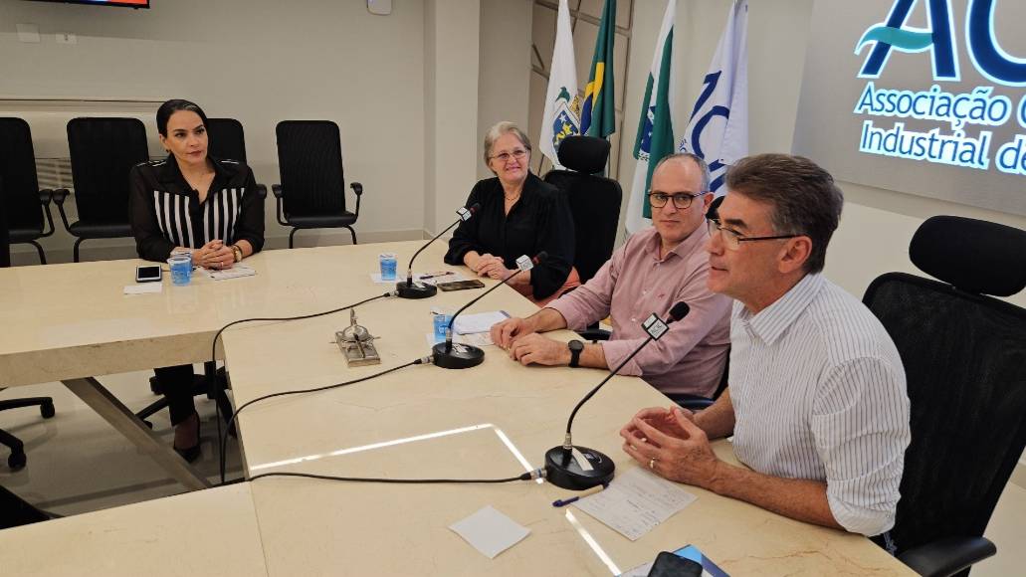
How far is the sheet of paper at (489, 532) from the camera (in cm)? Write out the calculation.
Edges: (450, 527), (530, 532)
Physical size across the line of sight ≈ 13.4 cm
Size in pixels = √((530 − 450)² + (532 − 527)²) = 80 px
Focal length ≈ 660 px
Depth = focal length × physical size / size in pixels = 660 × 13.4 / 80 = 110.5 cm
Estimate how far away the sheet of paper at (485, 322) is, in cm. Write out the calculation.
Edges: (454, 322), (509, 317)
Physical size across the line of sight ≈ 17.4 cm
Size in pixels = √((509 − 454)² + (322 − 317)²) = 55 px
Depth = focal length × physical size / size in pixels = 660 × 17.4 / 55 = 208.8 cm
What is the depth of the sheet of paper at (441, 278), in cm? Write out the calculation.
Edges: (414, 281), (464, 274)
Physical size across the line of sight ≈ 19.7 cm
Size in pixels = √((464 − 414)² + (281 − 274)²) = 50 px
Depth = focal length × physical size / size in pixels = 660 × 19.7 / 50 = 260.0 cm
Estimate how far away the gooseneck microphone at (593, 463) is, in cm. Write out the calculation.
Edges: (650, 315), (569, 490)
Physical size across the line of sight ≈ 37.1 cm
Size in pixels = √((650 − 569)² + (490 − 315)²) = 193 px
Depth = focal length × physical size / size in pixels = 660 × 37.1 / 193 = 126.9 cm
